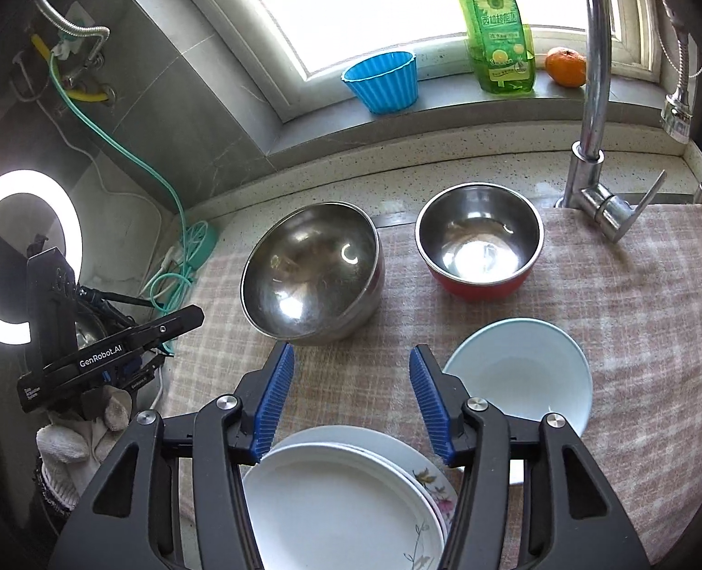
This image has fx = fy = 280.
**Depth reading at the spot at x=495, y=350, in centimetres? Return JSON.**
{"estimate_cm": 17.2}

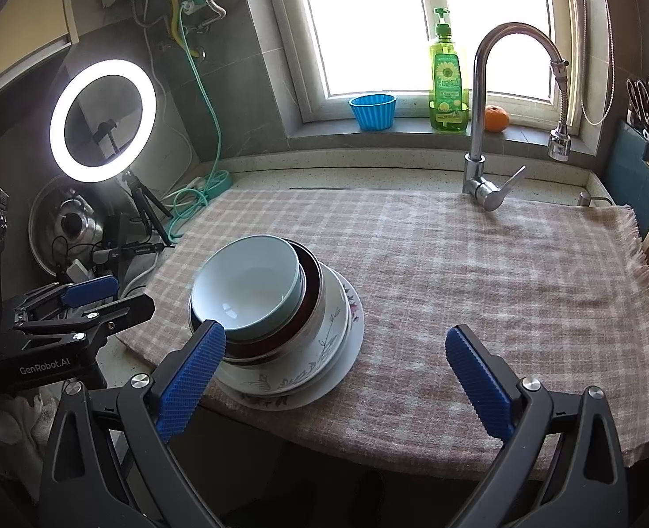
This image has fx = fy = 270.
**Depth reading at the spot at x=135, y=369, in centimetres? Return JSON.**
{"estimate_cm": 36.5}

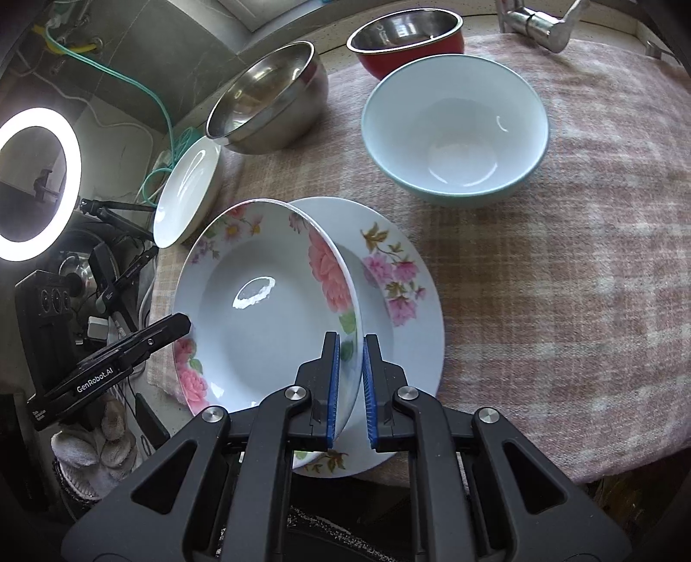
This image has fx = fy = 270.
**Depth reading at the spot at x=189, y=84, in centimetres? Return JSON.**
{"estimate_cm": 39.4}

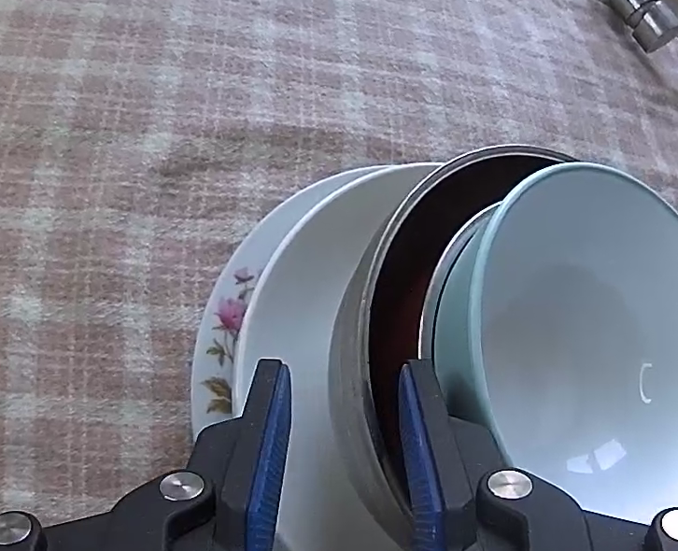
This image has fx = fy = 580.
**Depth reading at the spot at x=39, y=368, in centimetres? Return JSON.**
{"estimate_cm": 19.9}

